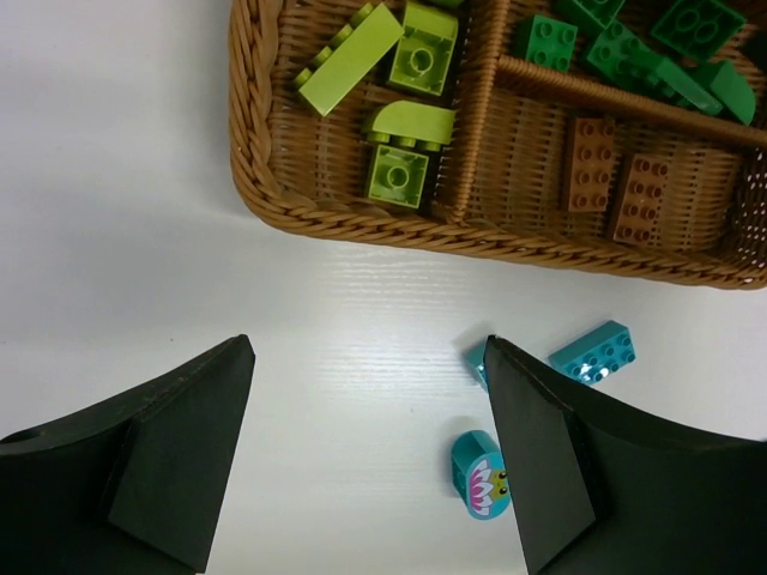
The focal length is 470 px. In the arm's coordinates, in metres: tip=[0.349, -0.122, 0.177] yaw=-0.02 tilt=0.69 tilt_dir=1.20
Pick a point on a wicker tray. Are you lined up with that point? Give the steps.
Wicker tray: at (300, 162)
Where the gripper would land if lowered vertically: (307, 260)
Gap right in the picture ~ -0.002 m
Gap up in the picture ~ 0.062 m
Picture right, in the arm's axes = (cos(yaw), sin(yaw)) = (cos(-0.02), sin(-0.02)) = (1.000, -0.020)
Picture up, in the arm's axes = (-sin(yaw), cos(yaw)) = (0.020, 1.000)
Move = gap right * picture right + gap up * picture up = -0.002 * (1.000, -0.020) + 0.062 * (0.020, 1.000) = (-0.001, 0.062) m
Goal = tip + move = (0.349, -0.122) + (-0.001, 0.062) = (0.348, -0.060) m
Length of the move = sqrt((-0.001)**2 + 0.062**2) = 0.062 m
Lined up (within 0.02 m)? 0.062 >= 0.02, so no
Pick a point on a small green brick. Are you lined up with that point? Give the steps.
Small green brick: at (544, 41)
Where the gripper would land if lowered vertically: (307, 260)
Gap right in the picture ~ 0.143 m
Gap up in the picture ~ 0.131 m
Picture right, in the arm's axes = (cos(yaw), sin(yaw)) = (cos(-0.02), sin(-0.02)) = (1.000, -0.020)
Picture up, in the arm's axes = (-sin(yaw), cos(yaw)) = (0.020, 1.000)
Move = gap right * picture right + gap up * picture up = 0.143 * (1.000, -0.020) + 0.131 * (0.020, 1.000) = (0.146, 0.128) m
Goal = tip + move = (0.349, -0.122) + (0.146, 0.128) = (0.495, 0.006) m
Length of the move = sqrt(0.146**2 + 0.128**2) = 0.194 m
Lined up (within 0.02 m)? 0.194 >= 0.02, so no
